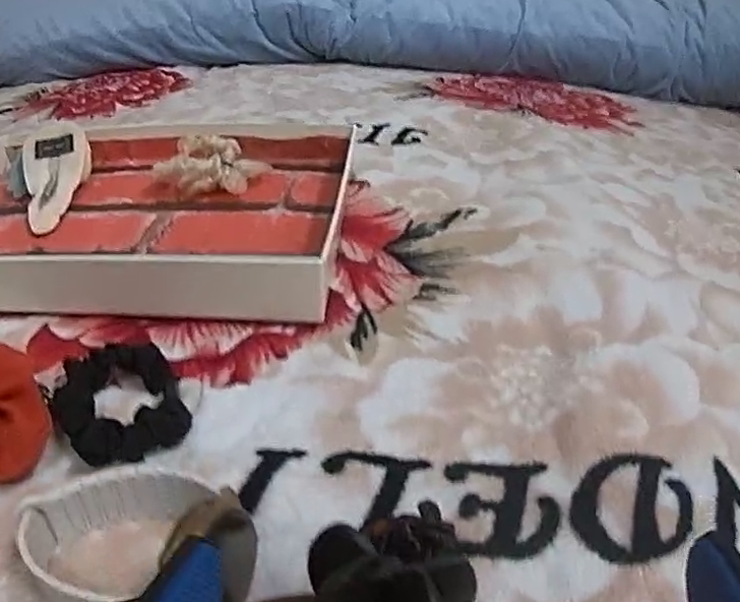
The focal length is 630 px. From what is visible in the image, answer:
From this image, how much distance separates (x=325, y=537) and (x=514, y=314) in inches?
7.29

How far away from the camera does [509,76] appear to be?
33.90 inches

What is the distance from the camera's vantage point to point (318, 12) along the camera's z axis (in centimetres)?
85.7

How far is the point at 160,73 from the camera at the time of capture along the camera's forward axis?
0.85 m

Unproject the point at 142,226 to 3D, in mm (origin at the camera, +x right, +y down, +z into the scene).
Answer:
(-152, -51, 397)

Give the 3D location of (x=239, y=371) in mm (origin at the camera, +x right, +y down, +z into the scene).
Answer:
(-59, 31, 277)

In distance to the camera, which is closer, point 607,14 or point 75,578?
point 75,578

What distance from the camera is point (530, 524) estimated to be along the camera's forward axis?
0.20 metres

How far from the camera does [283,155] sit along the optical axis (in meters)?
0.50

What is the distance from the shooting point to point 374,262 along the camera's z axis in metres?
0.37

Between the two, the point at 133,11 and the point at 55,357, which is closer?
the point at 55,357

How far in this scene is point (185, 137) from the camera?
0.47 m

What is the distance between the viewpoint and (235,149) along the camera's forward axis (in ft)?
1.51

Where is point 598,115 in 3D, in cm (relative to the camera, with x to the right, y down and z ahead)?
(26.5, -22.6, 69.0)

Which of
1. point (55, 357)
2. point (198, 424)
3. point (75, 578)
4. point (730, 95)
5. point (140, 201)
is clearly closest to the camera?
point (75, 578)

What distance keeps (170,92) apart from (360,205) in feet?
1.63

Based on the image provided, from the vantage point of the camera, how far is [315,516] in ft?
0.67

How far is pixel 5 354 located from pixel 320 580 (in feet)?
0.56

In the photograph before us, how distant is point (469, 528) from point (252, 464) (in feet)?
0.27

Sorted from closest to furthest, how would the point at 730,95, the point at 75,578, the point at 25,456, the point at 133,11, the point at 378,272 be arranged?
the point at 75,578
the point at 25,456
the point at 378,272
the point at 730,95
the point at 133,11

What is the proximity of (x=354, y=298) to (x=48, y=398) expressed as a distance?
0.17m

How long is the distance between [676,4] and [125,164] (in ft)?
2.69

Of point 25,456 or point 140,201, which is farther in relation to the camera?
point 140,201
